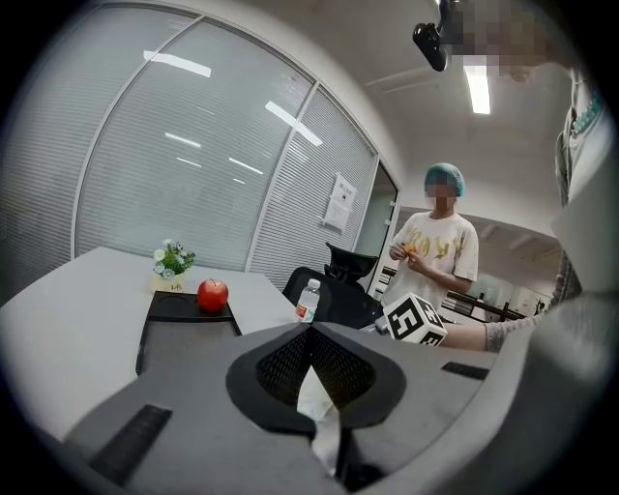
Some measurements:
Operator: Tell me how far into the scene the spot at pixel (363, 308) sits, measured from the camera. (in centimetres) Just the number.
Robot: 76.2
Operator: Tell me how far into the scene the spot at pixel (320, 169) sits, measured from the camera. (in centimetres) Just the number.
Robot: 115.3
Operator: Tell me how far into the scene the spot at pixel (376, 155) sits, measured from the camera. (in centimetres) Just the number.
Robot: 161.1
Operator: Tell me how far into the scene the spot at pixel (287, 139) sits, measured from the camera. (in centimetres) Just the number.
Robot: 88.9
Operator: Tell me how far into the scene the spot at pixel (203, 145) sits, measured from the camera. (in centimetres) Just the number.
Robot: 61.3
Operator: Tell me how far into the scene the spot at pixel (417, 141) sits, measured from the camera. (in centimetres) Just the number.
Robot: 218.3
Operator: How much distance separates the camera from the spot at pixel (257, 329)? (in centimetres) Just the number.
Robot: 41.9
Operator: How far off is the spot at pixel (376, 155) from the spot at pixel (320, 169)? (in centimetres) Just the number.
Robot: 104.8
